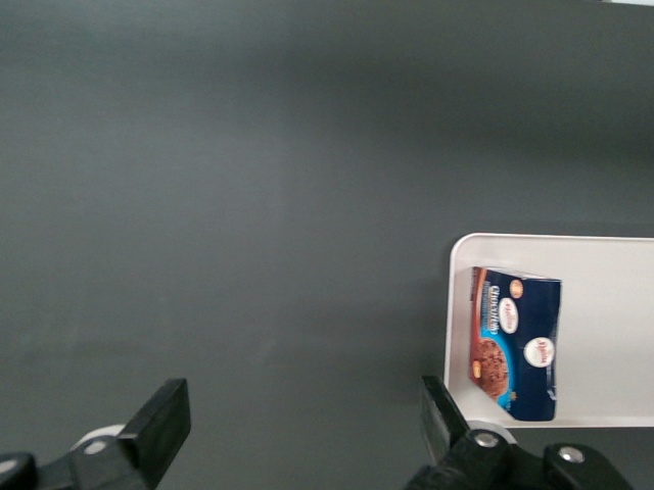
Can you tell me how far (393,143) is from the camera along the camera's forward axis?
513 millimetres

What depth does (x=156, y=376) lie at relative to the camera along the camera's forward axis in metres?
0.510

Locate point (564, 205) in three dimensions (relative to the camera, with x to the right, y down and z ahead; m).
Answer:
(0.317, -0.060, 0.531)

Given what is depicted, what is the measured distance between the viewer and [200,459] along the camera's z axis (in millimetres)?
520

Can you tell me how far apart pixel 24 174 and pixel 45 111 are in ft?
0.266

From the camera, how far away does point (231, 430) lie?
520 mm

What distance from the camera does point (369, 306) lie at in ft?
1.716

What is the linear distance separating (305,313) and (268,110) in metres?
0.264

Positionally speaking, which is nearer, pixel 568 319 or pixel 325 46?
pixel 325 46

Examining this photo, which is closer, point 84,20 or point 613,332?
point 84,20

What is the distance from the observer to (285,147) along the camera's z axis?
504 mm

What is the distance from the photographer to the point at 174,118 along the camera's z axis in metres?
0.494

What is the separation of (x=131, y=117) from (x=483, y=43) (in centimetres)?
46.0

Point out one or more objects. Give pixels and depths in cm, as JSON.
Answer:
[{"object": "cookie box", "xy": [515, 341], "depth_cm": 42.3}]

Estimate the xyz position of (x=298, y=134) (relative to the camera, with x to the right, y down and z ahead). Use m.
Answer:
(-0.039, -0.148, 0.504)

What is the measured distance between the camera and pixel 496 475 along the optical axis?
0.297 feet

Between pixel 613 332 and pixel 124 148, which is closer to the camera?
pixel 124 148

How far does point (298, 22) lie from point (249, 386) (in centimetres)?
47.0
